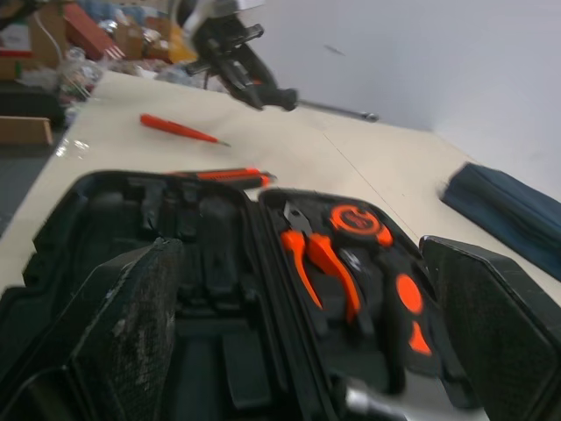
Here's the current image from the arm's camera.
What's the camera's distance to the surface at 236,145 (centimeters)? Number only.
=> 47.8
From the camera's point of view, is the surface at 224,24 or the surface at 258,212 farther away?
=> surface at 224,24
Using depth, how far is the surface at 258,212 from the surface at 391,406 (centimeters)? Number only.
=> 17.8
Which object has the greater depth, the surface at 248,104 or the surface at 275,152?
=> surface at 275,152
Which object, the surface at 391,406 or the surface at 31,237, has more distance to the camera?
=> surface at 31,237
